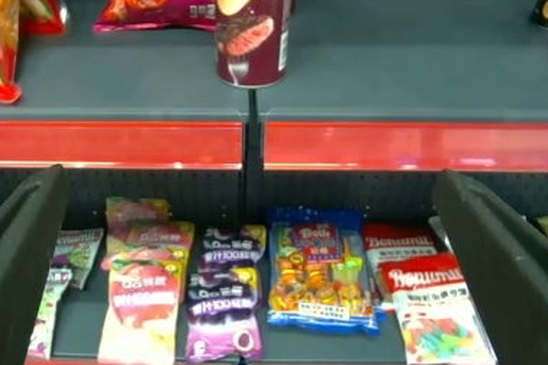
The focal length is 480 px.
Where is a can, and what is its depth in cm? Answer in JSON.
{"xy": [250, 58], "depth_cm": 42.2}
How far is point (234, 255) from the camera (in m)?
0.80
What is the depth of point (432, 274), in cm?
74.1
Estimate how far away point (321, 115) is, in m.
0.39
